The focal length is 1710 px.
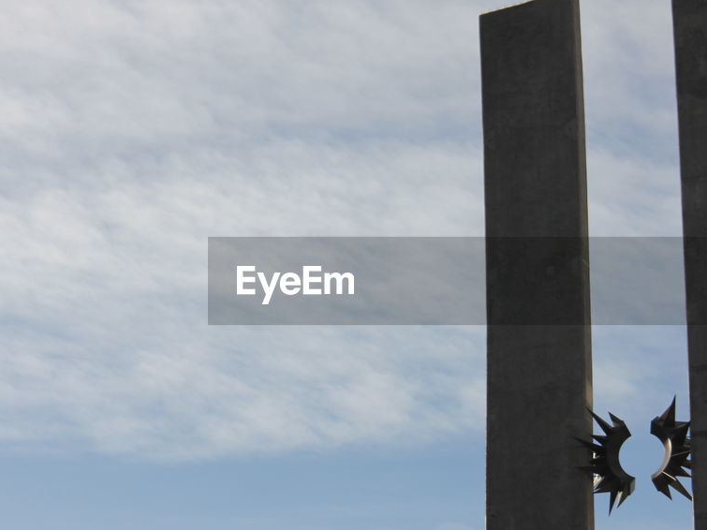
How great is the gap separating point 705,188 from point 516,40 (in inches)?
108

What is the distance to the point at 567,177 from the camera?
17.0 metres

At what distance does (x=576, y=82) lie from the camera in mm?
17163

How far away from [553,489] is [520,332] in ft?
5.18

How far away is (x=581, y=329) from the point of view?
54.3 feet

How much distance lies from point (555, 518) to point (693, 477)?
1484mm

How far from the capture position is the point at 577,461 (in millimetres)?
16428

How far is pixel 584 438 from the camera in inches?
647

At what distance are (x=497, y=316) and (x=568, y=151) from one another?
1.80 metres

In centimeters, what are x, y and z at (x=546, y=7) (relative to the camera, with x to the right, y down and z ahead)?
(198, -264, 1755)

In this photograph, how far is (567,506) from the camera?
1636 centimetres

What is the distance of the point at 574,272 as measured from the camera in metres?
16.7

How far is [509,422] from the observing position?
55.1 feet

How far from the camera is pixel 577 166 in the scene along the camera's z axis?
16.9 meters

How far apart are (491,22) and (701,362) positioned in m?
4.38

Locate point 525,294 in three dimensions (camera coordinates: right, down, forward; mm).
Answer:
(1714, 293, 16951)

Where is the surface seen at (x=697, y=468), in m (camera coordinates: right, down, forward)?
(3.16, 1.87, 15.63)

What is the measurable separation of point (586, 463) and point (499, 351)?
142cm
